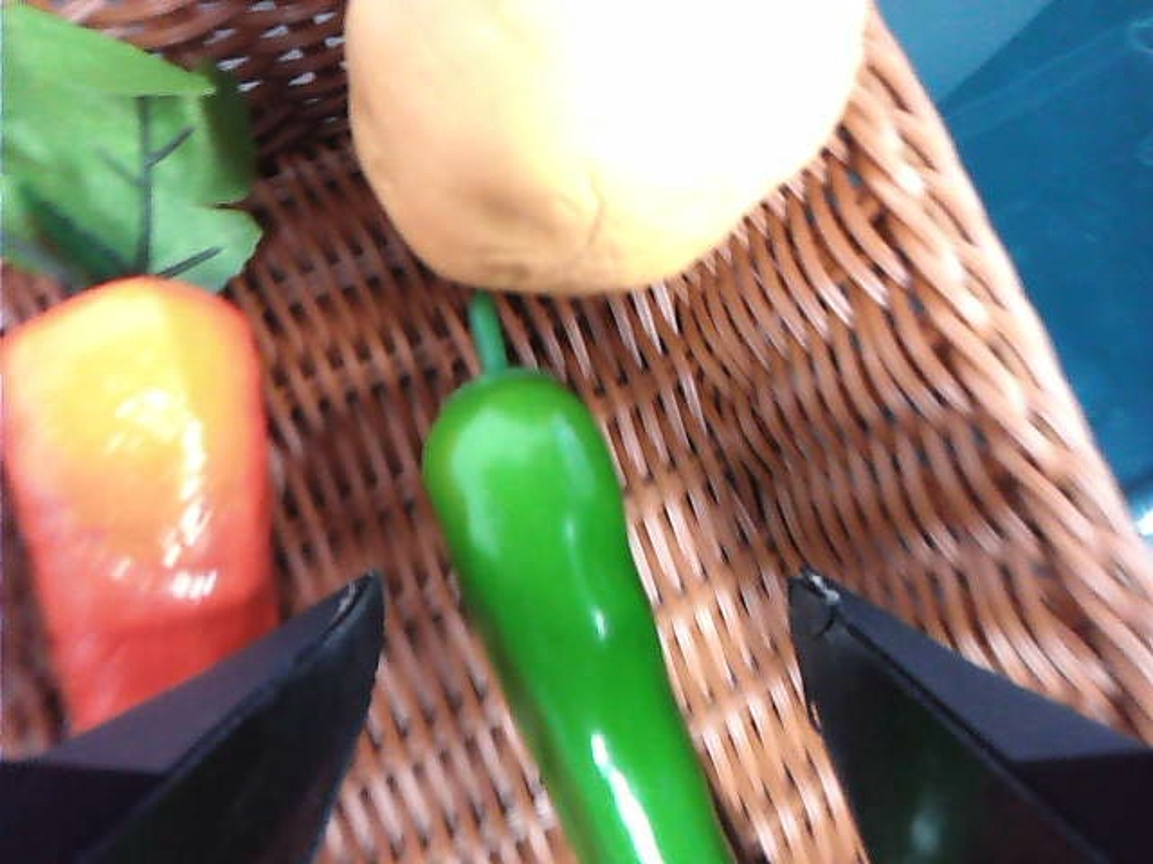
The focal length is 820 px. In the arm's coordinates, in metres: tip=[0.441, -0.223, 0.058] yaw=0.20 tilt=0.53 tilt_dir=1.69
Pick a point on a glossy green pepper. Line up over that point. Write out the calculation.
Glossy green pepper: pixel (550, 603)
Spot straight below the gripper: (589, 598)
Gap right in the image ≈ -0.006 m
Gap up in the image ≈ -0.001 m
Image right, in the arm's axes = (cos(yaw), sin(yaw)) = (cos(0.20), sin(0.20)) = (0.980, 0.199)
Image up, in the arm's axes = (-sin(yaw), cos(yaw)) = (-0.199, 0.980)
Move = gap right · image right + gap up · image up = -0.006 · (0.980, 0.199) + (-0.001) · (-0.199, 0.980) = (-0.006, -0.002) m
New position = tip + move = (0.441, -0.223) + (-0.006, -0.002) = (0.435, -0.225) m
Length of the move = √((-0.006)² + (-0.002)²) = 0.006 m
Lined up before moving (within 0.02 m)? 0.006 < 0.02, so yes
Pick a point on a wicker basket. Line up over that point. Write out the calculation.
Wicker basket: pixel (847, 452)
Spot straight below the gripper: (589, 598)
Gap right in the image ≈ 0.047 m
Gap up in the image ≈ 0.025 m
Image right, in the arm's axes = (cos(yaw), sin(yaw)) = (cos(0.20), sin(0.20)) = (0.980, 0.199)
Image up, in the arm's axes = (-sin(yaw), cos(yaw)) = (-0.199, 0.980)
Move = gap right · image right + gap up · image up = 0.047 · (0.980, 0.199) + 0.025 · (-0.199, 0.980) = (0.041, 0.034) m
New position = tip + move = (0.441, -0.223) + (0.041, 0.034) = (0.482, -0.189) m
Length of the move = √(0.041² + 0.034²) = 0.053 m
Lined up before moving (within 0.02 m)? 0.053 ≥ 0.02, so no
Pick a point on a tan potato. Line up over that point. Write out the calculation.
Tan potato: pixel (595, 126)
Spot straight below the gripper: (589, 598)
Gap right in the image ≈ -0.001 m
Gap up in the image ≈ 0.061 m
Image right, in the arm's axes = (cos(yaw), sin(yaw)) = (cos(0.20), sin(0.20)) = (0.980, 0.199)
Image up, in the arm's axes = (-sin(yaw), cos(yaw)) = (-0.199, 0.980)
Move = gap right · image right + gap up · image up = -0.001 · (0.980, 0.199) + 0.061 · (-0.199, 0.980) = (-0.013, 0.060) m
New position = tip + move = (0.441, -0.223) + (-0.013, 0.060) = (0.428, -0.163) m
Length of the move = √((-0.013)² + 0.060²) = 0.061 m
Lined up before moving (within 0.02 m)? 0.061 ≥ 0.02, so no
